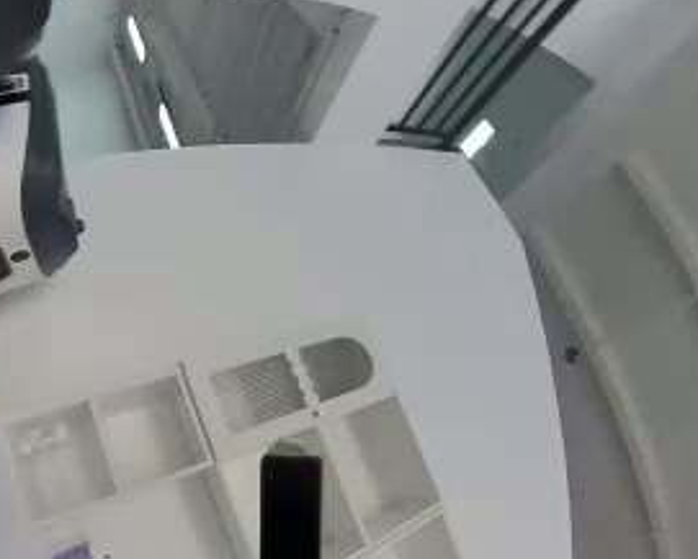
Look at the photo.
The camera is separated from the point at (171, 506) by 0.93 m.
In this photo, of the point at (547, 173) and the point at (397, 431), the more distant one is the point at (547, 173).
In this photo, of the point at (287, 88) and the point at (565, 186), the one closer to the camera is the point at (287, 88).
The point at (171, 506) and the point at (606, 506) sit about 4.98 m from each other.
